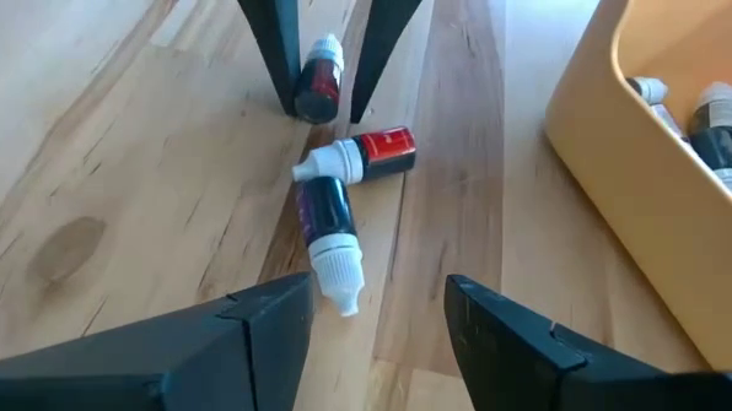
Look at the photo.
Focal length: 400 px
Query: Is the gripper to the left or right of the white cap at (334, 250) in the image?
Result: Right
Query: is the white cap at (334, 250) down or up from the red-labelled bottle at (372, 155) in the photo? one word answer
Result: Down
